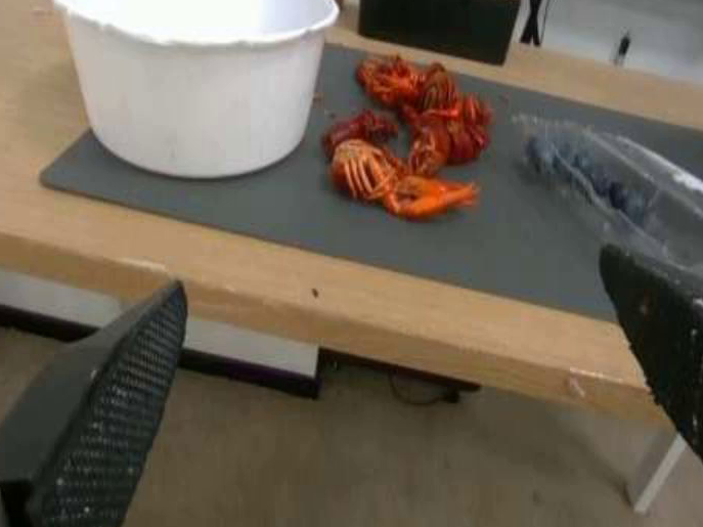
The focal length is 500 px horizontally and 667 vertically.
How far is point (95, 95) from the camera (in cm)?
38.3
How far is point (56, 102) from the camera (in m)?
0.459
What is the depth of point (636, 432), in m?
1.370
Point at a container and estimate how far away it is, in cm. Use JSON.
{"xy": [180, 53], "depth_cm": 33.9}
